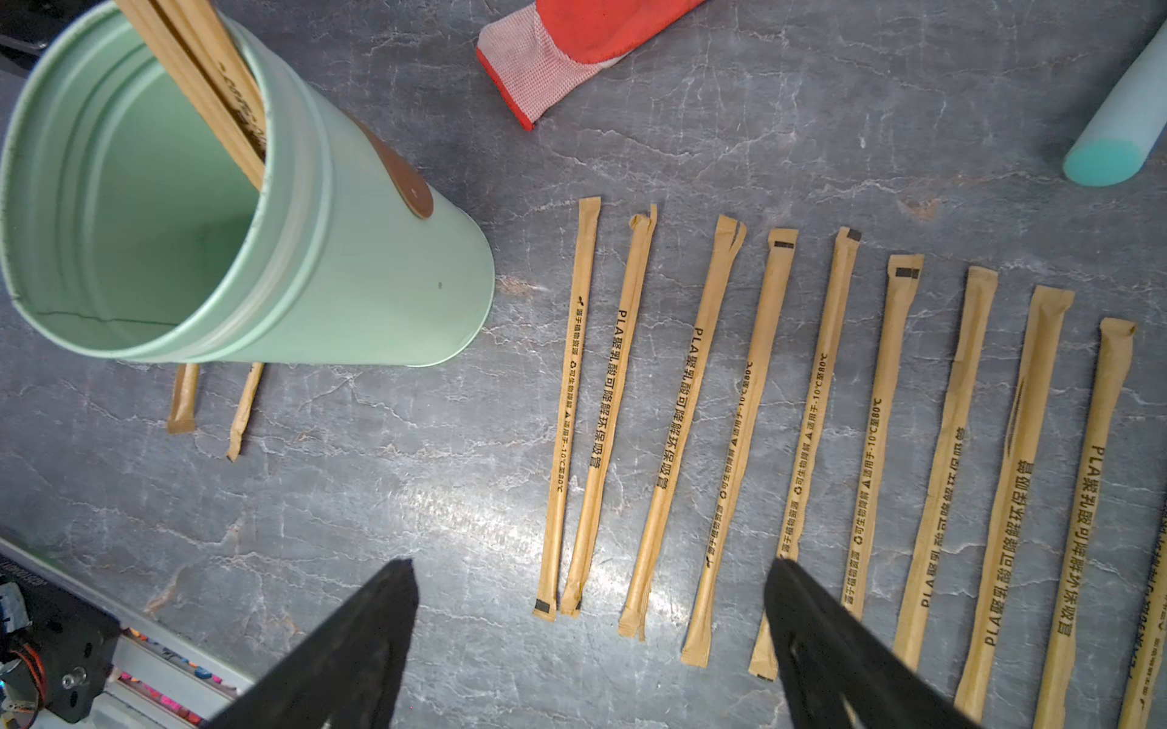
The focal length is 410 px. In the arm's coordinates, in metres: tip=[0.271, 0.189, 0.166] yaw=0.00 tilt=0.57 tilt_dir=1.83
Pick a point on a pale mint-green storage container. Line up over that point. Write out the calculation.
Pale mint-green storage container: at (160, 264)
Where the gripper would land: (628, 468)
Error right in the image ≈ -0.171 m
Error up in the image ≈ 0.085 m
Image right, in the arm's axes = (cos(yaw), sin(yaw)) = (cos(0.00), sin(0.00)) = (1.000, 0.000)
Image up, in the arm's axes = (-sin(yaw), cos(yaw)) = (0.000, 1.000)
Move = error right × image right + error up × image up = -0.171 × (1.000, 0.000) + 0.085 × (0.000, 1.000) = (-0.171, 0.085) m
Target = tip + move = (0.271, 0.189) + (-0.171, 0.085) = (0.100, 0.274) m
Distance to move = √((-0.171)² + 0.085²) = 0.191 m
Lined up already (within 0.02 m)? 0.191 ≥ 0.02, so no
